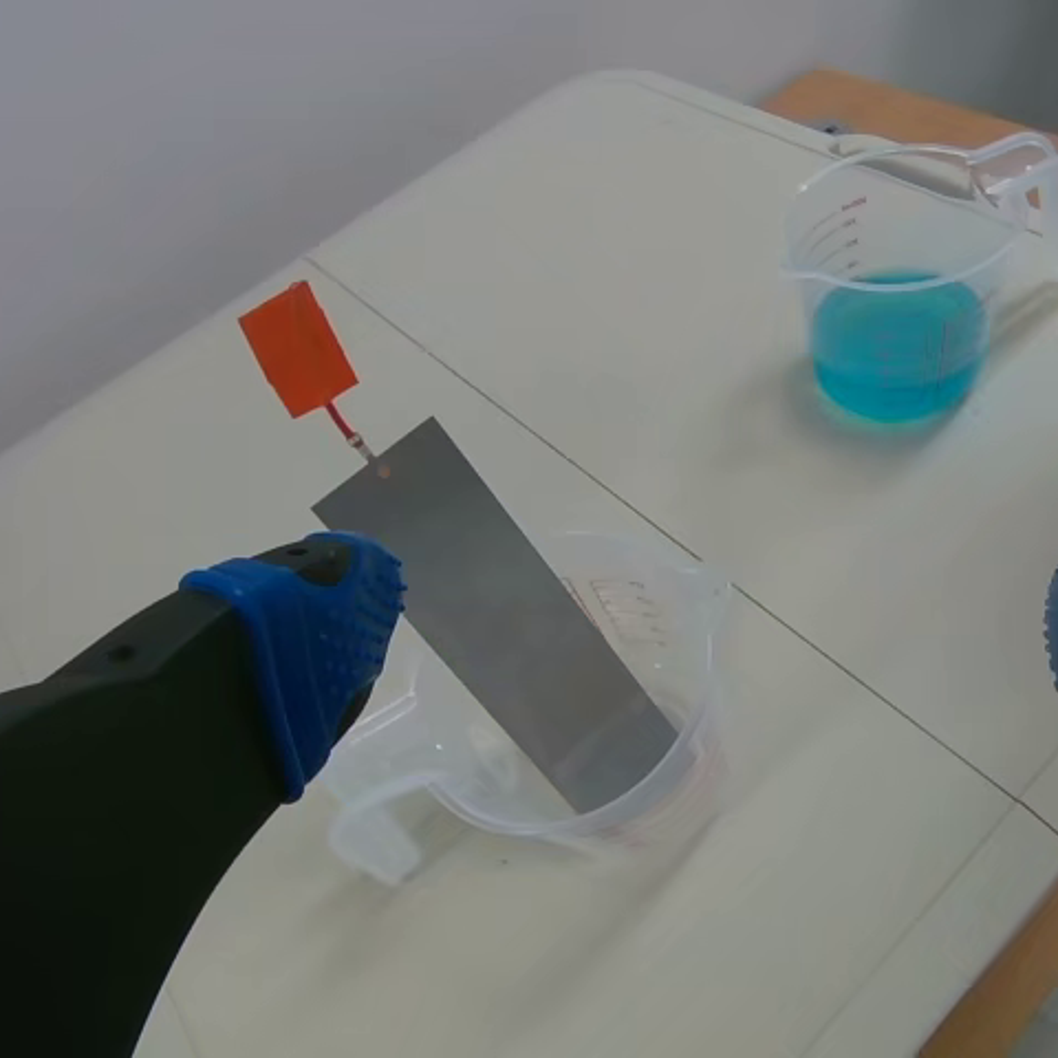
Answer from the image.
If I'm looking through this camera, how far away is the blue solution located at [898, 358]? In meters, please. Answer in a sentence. The depth of the blue solution located at [898, 358] is 0.350m.
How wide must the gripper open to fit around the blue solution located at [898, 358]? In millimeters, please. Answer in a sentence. For the blue solution located at [898, 358], the width is 69mm.
